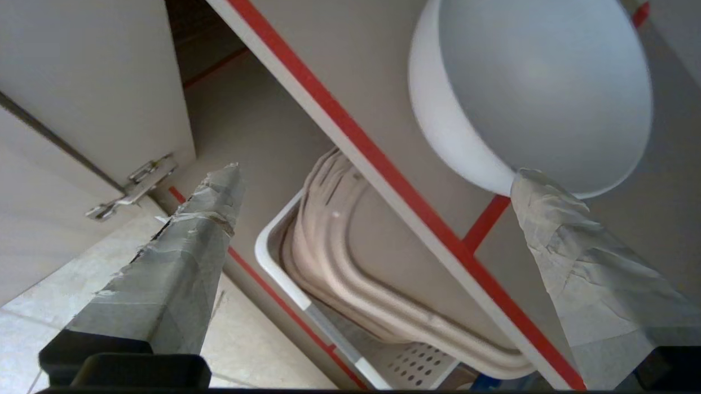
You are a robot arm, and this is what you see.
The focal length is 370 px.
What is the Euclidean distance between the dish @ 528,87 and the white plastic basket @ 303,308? That's roughly 29 centimetres.
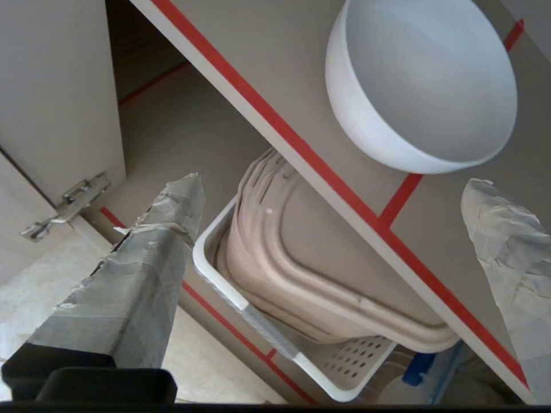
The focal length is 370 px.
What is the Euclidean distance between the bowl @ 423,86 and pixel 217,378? That's roughly 59 centimetres.
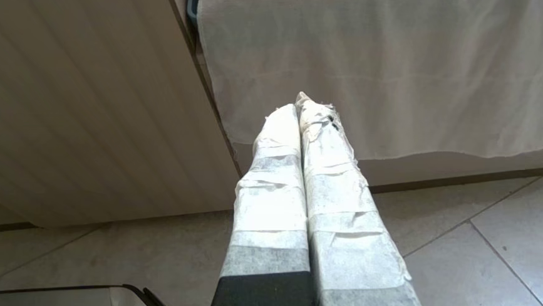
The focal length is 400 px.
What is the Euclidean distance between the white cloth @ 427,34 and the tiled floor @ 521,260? That's roughly 46 centimetres.
